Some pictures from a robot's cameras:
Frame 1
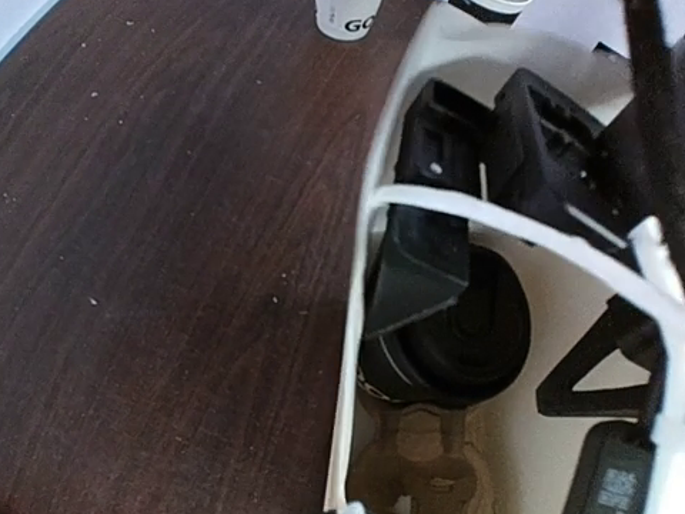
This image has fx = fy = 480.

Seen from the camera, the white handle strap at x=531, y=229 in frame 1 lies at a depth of 9.1 cm.
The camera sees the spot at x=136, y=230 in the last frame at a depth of 38.3 cm.
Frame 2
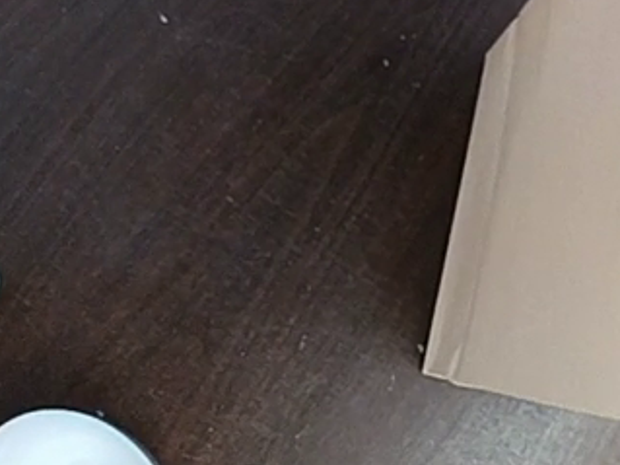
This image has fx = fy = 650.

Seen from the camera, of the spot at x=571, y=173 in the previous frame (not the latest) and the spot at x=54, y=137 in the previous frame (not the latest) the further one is the spot at x=54, y=137 in the previous frame (not the latest).
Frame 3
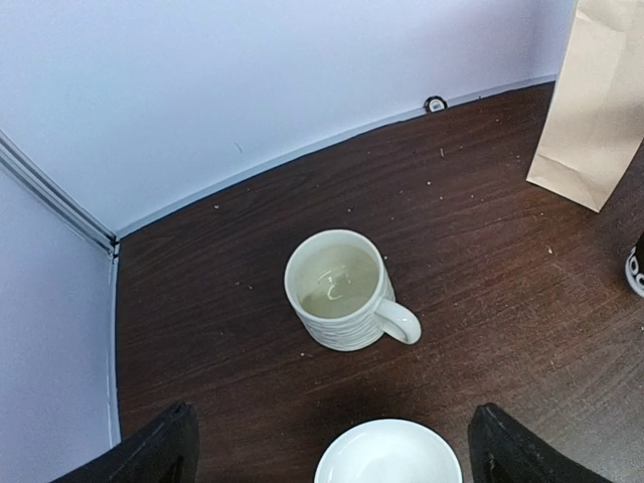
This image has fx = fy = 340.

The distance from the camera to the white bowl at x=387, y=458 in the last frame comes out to 26.8 cm.
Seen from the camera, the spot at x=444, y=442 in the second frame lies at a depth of 36.8 cm.
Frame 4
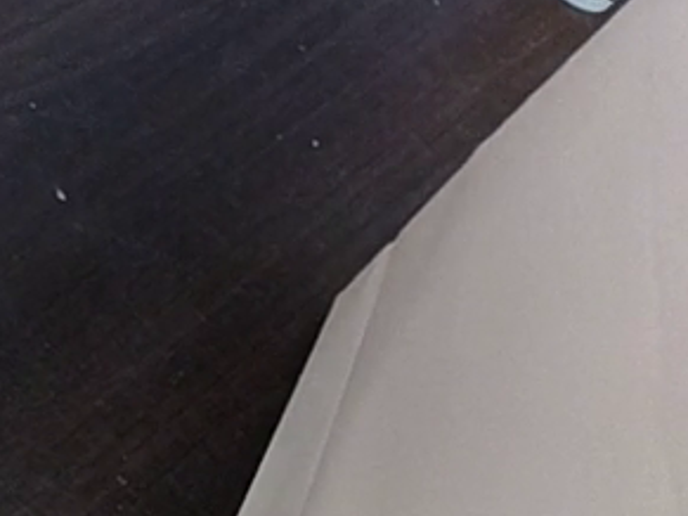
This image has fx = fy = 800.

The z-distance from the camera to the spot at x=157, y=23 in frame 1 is 48.1 cm.
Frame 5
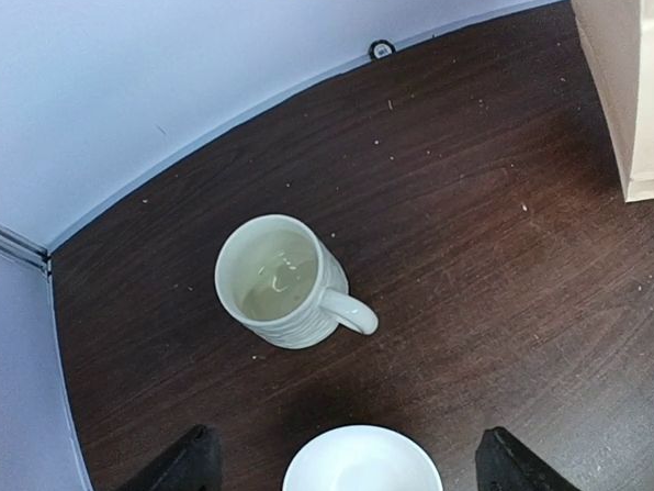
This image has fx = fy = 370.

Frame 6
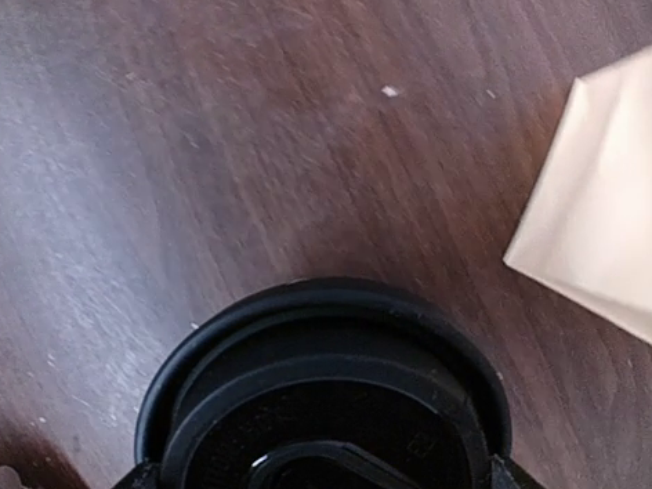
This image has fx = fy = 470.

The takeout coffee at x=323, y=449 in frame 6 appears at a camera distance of 8.4 cm.
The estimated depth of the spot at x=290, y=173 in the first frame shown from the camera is 42.5 cm.
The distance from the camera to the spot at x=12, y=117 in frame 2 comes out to 40.2 cm.
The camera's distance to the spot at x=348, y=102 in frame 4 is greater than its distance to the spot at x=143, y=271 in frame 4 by 8.1 cm.
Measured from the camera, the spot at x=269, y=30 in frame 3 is 36.4 cm away.
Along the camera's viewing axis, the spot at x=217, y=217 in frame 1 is 39.8 cm out.
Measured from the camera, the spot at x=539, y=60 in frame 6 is 22.2 cm away.
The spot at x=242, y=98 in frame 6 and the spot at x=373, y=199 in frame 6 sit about 8.1 cm from each other.
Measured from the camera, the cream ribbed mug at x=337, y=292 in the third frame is 36.2 cm away.
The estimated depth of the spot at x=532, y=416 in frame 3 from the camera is 26.4 cm.
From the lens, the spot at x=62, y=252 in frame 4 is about 33.1 cm away.
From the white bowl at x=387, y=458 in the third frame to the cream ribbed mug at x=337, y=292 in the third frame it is 17.9 cm.
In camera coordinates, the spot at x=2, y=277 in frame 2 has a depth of 38.4 cm.
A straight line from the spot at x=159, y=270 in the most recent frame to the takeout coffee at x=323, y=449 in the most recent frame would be 16.5 cm long.
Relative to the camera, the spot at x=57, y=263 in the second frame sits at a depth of 38.6 cm.
